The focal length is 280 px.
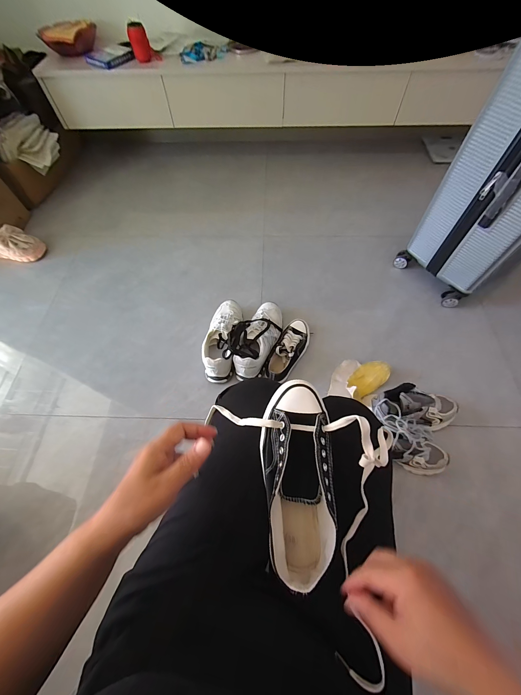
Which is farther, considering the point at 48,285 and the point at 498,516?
the point at 48,285

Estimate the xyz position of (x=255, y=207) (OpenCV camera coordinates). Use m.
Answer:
(-0.024, -0.733, 1.444)

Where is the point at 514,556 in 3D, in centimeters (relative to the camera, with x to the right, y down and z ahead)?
(62.4, 51.4, 67.6)

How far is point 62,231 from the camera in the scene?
1.25 meters

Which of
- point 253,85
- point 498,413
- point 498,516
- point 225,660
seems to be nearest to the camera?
point 225,660

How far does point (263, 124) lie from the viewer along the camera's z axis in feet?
4.31

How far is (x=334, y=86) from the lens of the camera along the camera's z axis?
1.19 metres

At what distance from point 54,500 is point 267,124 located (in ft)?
5.47

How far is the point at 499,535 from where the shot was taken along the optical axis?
703mm

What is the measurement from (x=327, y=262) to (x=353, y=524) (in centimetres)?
96.2

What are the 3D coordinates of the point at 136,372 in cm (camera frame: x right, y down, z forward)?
(-39.5, 8.0, 87.5)

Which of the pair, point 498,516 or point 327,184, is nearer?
point 498,516

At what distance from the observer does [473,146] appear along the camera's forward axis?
72.7cm

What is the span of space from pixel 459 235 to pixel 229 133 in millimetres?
1220

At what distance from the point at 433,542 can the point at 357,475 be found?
546 millimetres

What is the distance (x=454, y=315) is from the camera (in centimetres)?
99.4

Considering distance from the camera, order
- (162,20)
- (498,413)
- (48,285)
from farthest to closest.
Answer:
(162,20) > (48,285) > (498,413)

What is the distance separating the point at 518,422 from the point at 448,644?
32.75 inches

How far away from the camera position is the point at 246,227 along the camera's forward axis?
1251 millimetres

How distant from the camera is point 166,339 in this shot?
0.91 metres

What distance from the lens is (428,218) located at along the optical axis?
3.030ft

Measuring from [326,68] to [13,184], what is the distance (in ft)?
4.72

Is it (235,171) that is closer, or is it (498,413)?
(498,413)
